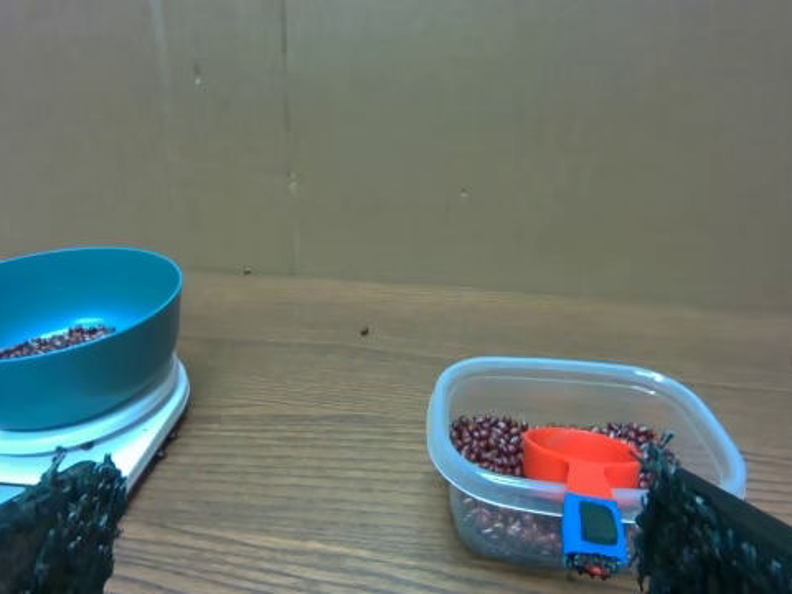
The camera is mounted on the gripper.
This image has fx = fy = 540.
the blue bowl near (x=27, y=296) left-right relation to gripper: left
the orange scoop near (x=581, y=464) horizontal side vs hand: right
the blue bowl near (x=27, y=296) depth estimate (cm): 40.8
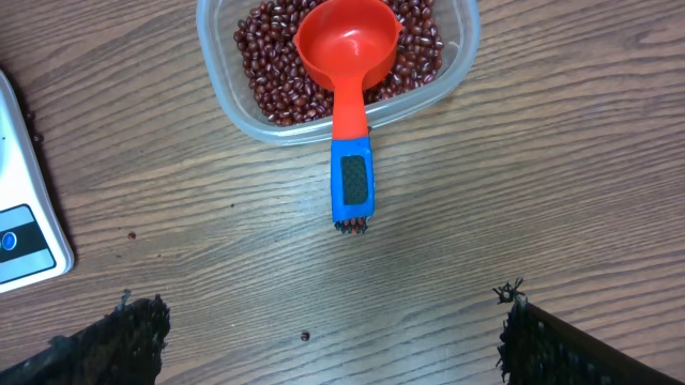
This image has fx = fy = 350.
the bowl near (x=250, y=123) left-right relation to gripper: left
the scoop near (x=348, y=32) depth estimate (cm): 24.1
